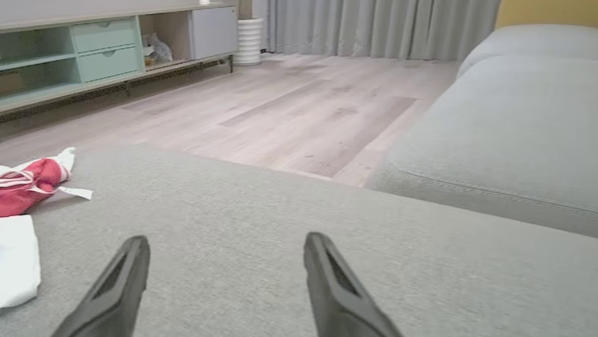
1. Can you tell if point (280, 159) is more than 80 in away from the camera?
no
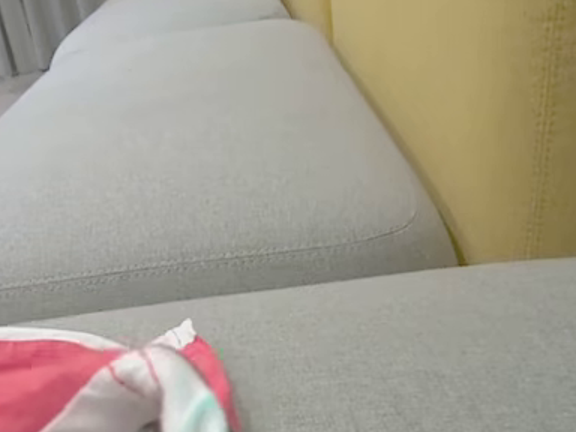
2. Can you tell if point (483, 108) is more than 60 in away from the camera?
no
